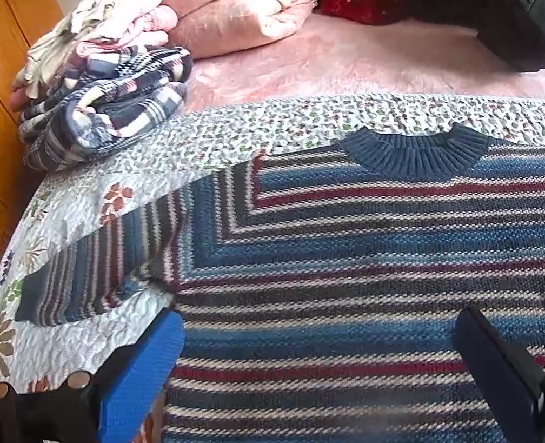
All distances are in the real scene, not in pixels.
The distance of the spot at pixel 320,101 from the spot at pixel 286,442 is about 466 millimeters.
In the real scene, the spot at pixel 112,227 and the spot at pixel 300,25 are separated by 637 millimeters, point to point.
A straight line from the spot at pixel 405,136 to the spot at pixel 281,85 would be 271 millimeters long.
Between the spot at pixel 300,25 and the spot at pixel 112,227, the nearer to the camera turns out to be the spot at pixel 112,227.
Comparing the spot at pixel 320,101 and the spot at pixel 405,136, the more distant object is the spot at pixel 320,101.
The depth of the spot at pixel 281,85 is 571 millimeters.
The depth of the spot at pixel 291,246 is 345 millimeters.
From where the picture was taken, the spot at pixel 286,442 is about 229 millimeters away.
